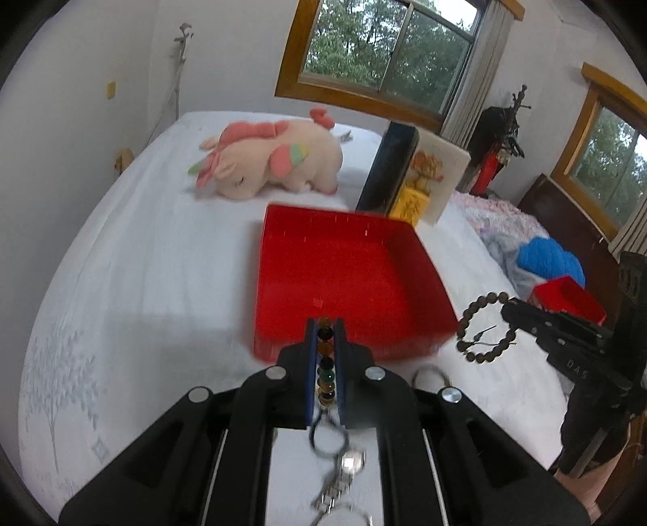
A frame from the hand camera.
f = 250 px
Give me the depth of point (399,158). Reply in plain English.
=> In this image, the depth of point (399,158) is roughly 43.6 centimeters.
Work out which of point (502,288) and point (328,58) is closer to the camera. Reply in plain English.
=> When point (502,288) and point (328,58) are compared by distance to the camera, the closer is point (502,288).
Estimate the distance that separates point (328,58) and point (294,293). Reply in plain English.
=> The segment joining point (328,58) and point (294,293) has a length of 190.1 centimeters.
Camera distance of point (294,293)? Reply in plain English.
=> The depth of point (294,293) is 34.3 centimeters.
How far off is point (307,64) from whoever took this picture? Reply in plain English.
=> The scene depth at point (307,64) is 139.0 centimeters.
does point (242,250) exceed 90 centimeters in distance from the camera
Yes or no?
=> no
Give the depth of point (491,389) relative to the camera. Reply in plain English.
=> The z-distance from the camera to point (491,389) is 28.9 centimeters.
